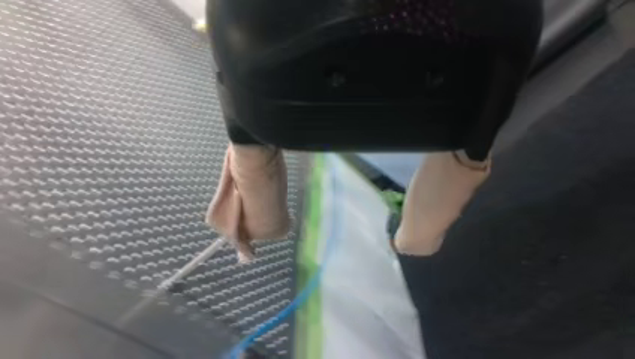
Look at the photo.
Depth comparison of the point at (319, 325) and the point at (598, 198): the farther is the point at (598, 198).
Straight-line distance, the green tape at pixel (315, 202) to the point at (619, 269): 53.7 cm.
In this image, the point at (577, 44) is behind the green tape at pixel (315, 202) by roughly 47.6 cm.
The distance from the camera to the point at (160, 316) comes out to 47.3 cm.
